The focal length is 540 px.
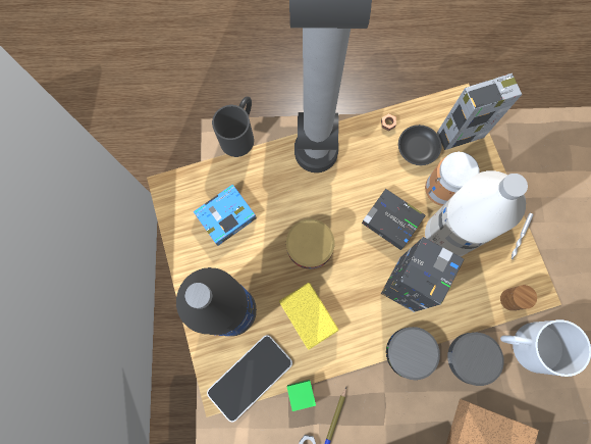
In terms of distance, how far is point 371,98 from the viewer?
5.591 ft

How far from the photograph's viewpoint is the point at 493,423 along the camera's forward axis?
848 millimetres

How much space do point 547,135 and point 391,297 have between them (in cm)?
43.4

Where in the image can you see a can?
(476,358)

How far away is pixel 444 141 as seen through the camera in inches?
39.02

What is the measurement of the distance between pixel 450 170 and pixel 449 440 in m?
0.437

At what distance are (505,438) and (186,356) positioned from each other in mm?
943

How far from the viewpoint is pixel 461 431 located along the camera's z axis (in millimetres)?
849

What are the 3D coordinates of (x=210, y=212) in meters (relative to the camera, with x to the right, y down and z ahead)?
(-0.152, -0.017, 0.958)

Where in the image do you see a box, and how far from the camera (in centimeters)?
[422,276], 76.1 centimeters

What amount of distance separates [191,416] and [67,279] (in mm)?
681

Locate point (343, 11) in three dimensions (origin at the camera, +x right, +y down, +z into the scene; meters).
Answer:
(0.040, -0.174, 0.443)

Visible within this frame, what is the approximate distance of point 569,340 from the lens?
2.945ft

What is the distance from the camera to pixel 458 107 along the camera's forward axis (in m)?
0.886

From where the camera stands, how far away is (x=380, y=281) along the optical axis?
956 mm

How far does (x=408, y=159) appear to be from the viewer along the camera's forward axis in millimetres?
990
